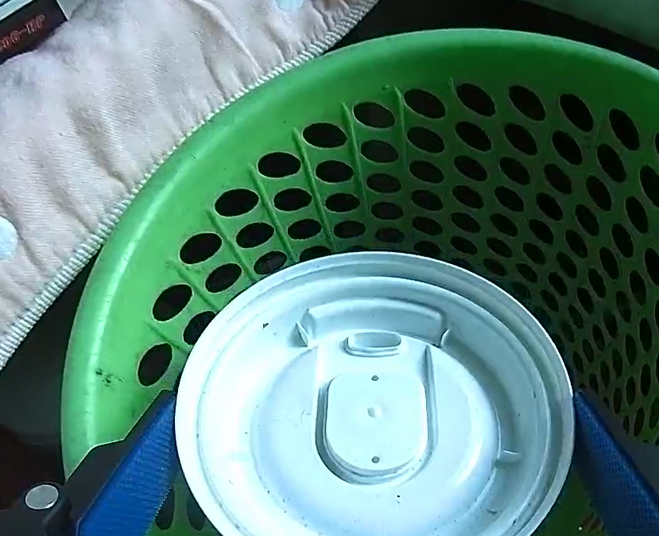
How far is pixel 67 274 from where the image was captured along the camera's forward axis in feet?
0.541

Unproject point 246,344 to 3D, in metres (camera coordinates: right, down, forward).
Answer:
(-0.021, 0.019, 0.121)

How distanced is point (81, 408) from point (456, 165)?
0.189 meters

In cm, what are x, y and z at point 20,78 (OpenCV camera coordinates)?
(-12.5, -7.4, 15.6)

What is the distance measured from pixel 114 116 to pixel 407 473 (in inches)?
6.16

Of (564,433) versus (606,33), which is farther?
(606,33)

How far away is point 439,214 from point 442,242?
2.1 centimetres

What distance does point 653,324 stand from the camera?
21.3 centimetres

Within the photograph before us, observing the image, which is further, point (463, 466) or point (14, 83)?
point (14, 83)

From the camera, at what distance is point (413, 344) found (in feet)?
0.407

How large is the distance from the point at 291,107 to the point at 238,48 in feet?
0.151

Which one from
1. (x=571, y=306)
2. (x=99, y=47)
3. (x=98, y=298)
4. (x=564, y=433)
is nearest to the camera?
(x=564, y=433)

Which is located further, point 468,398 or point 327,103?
point 327,103

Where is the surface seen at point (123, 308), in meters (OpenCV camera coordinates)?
(-0.065, 0.013, 0.145)

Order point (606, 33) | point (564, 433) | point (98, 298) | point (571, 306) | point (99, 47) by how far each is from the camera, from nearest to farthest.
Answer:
point (564, 433) → point (98, 298) → point (99, 47) → point (606, 33) → point (571, 306)

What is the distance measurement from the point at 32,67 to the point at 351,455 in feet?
0.601

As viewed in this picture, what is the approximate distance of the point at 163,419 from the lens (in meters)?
0.104

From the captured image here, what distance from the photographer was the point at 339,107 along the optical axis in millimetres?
189

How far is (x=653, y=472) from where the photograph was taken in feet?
0.227

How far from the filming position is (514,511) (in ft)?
0.308

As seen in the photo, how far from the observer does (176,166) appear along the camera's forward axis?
16.1 centimetres

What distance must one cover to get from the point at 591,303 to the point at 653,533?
22.1 cm

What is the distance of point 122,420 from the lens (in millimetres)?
134
